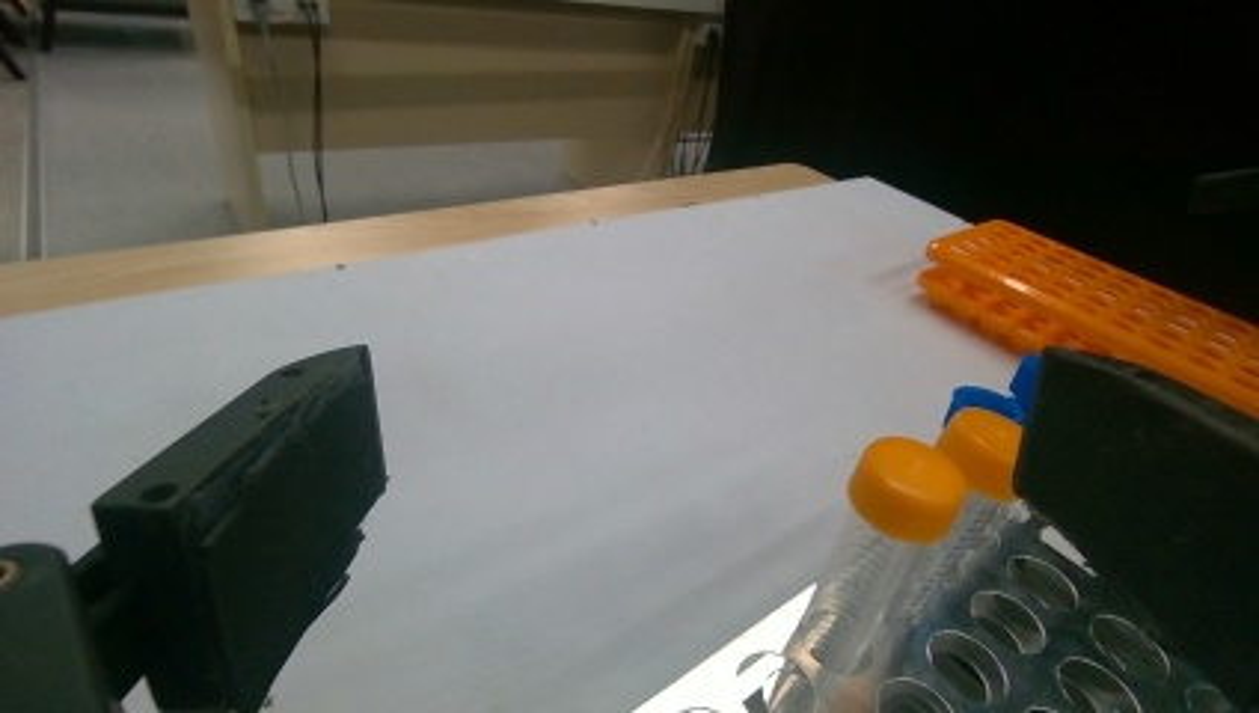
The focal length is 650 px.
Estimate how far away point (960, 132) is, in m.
1.251
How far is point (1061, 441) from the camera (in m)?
0.084
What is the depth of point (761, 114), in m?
1.560
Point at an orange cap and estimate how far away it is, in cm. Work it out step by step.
Location: (907, 482)
Edges: (885, 532), (928, 447)
Span in pixels = √((928 − 885)² + (532 − 447)²) = 95 px
Real span ≈ 2.0 cm
Depth = focal length × real span / span in pixels = 650 × 2.0 / 95 = 13.7 cm
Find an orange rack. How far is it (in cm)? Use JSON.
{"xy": [1019, 286], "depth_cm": 43.5}
